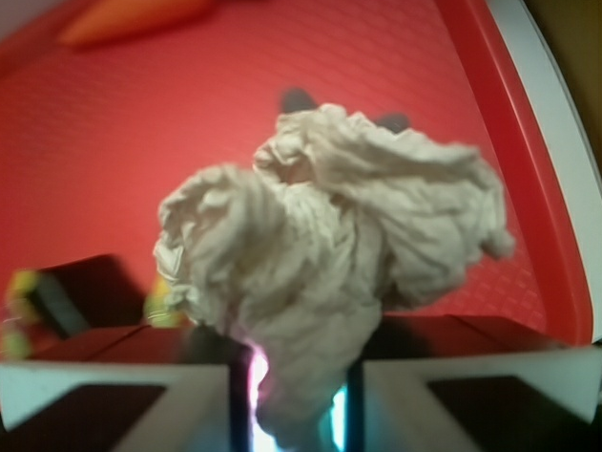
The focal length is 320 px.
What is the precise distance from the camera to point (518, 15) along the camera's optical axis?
6.57 inches

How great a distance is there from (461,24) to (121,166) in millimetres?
204

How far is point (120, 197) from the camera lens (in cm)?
17.2

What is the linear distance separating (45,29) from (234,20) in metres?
0.119

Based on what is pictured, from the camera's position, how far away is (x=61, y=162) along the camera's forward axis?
17.4 centimetres

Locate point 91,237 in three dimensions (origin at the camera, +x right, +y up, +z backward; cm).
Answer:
(-12.1, -0.6, -17.2)

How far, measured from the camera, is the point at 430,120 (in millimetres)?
170

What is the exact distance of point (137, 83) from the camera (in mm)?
175

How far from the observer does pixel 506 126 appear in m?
0.162

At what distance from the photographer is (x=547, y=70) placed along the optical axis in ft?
0.543

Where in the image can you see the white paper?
(329, 247)

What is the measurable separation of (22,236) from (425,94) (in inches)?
9.81

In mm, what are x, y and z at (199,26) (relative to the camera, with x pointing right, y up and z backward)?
(-58, 116, -175)

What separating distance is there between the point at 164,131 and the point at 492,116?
17.9 centimetres

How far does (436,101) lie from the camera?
0.170 metres

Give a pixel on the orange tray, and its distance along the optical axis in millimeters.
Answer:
[138, 140], 173 millimeters
